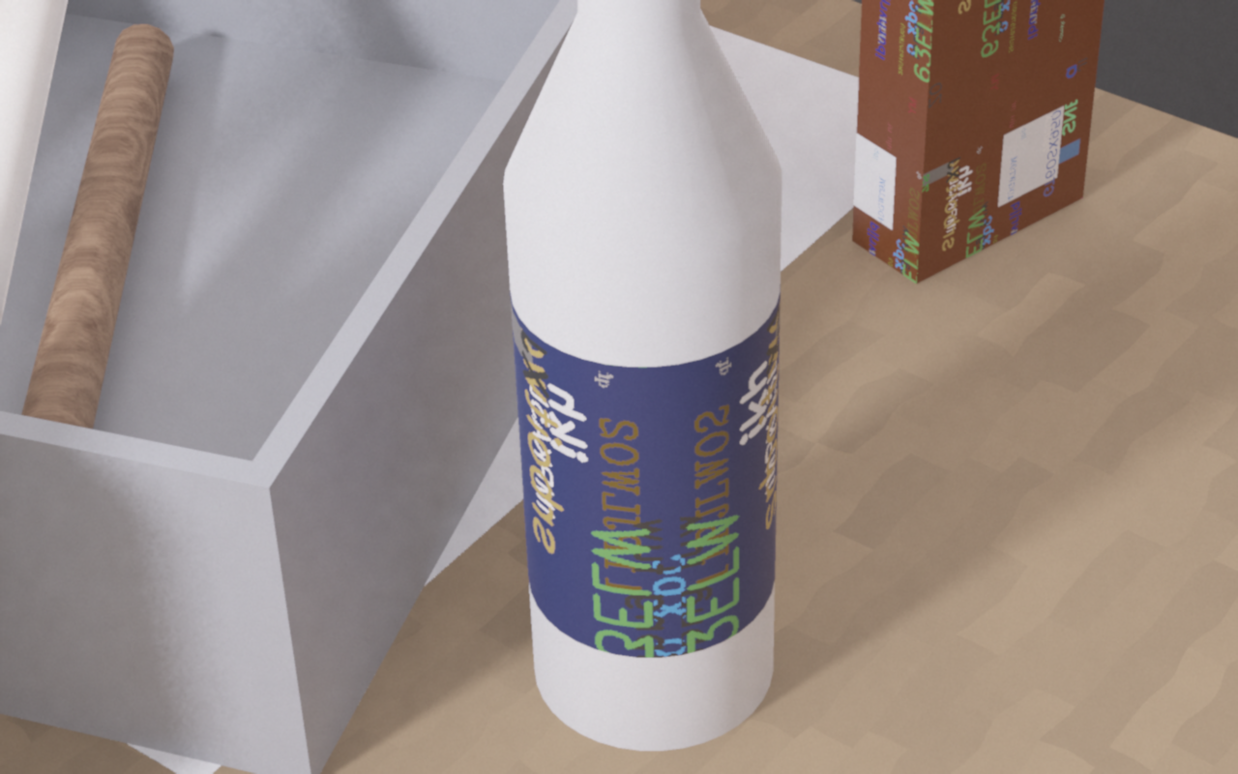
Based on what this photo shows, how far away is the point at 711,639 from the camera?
2.479 feet

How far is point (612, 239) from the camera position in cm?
66.3

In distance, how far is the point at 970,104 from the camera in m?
0.928

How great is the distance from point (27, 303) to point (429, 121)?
0.621ft

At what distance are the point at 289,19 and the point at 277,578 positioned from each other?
0.434 metres

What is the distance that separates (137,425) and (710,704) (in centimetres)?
25.2

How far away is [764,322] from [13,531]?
229 millimetres

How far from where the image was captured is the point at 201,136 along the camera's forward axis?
1.050 metres

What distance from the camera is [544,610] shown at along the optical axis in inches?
30.24

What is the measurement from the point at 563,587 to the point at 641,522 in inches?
1.69

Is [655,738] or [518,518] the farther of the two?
[518,518]

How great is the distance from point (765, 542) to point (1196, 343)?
25.2cm

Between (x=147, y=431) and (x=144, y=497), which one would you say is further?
(x=147, y=431)

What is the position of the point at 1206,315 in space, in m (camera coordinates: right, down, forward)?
(0.218, -0.026, 0.944)

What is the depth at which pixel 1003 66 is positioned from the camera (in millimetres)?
929

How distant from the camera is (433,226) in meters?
0.792

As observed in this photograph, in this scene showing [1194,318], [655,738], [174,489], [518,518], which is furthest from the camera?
[1194,318]

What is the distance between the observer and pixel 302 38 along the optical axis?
3.603 feet

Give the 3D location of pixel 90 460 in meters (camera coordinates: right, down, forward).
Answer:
(-0.148, 0.020, 0.712)

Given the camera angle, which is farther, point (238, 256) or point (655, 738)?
point (238, 256)

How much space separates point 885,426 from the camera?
2.947ft

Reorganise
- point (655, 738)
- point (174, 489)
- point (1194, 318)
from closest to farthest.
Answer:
1. point (174, 489)
2. point (655, 738)
3. point (1194, 318)

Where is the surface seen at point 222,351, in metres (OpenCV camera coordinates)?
(-0.146, -0.013, 0.936)
